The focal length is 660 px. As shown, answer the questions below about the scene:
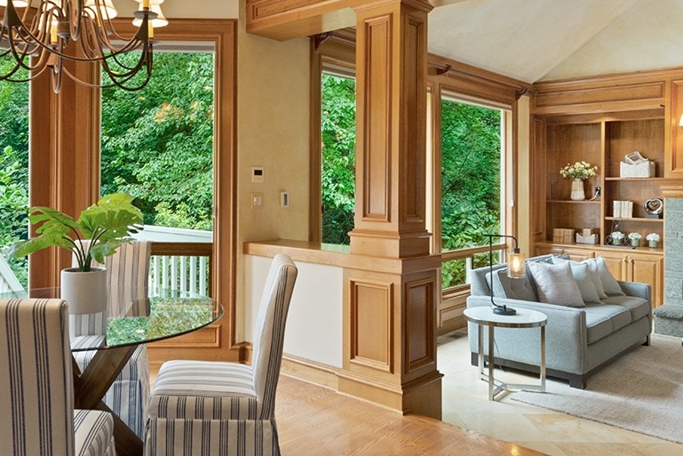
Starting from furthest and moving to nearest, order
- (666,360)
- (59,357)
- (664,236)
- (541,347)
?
1. (664,236)
2. (666,360)
3. (541,347)
4. (59,357)

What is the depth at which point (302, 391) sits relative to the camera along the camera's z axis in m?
4.11

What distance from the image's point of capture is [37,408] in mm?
1665

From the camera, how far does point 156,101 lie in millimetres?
4546

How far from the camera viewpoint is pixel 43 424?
5.52ft

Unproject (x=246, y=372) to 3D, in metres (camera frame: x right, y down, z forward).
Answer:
(-0.41, 0.60, 2.78)

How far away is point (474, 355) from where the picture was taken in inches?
233

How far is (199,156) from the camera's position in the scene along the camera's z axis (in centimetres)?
461

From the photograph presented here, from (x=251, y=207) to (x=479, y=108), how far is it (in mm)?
4095

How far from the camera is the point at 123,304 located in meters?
2.78

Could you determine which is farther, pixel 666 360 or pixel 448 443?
pixel 666 360

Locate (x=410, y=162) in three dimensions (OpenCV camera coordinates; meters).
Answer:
(0.39, -0.39, 3.88)

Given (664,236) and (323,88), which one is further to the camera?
(664,236)

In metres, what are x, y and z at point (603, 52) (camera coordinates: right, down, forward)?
(2.90, -2.00, 7.64)

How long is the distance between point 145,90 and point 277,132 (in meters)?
0.98

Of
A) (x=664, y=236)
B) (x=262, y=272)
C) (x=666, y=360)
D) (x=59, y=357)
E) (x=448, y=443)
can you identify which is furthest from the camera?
(x=664, y=236)

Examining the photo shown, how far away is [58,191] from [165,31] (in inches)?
51.4

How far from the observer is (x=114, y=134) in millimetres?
4415

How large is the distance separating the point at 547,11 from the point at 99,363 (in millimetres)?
5649

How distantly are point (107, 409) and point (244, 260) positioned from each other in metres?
2.14

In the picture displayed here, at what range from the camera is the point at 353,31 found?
521 cm

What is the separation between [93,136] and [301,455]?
2.49 metres

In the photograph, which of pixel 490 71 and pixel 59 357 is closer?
pixel 59 357
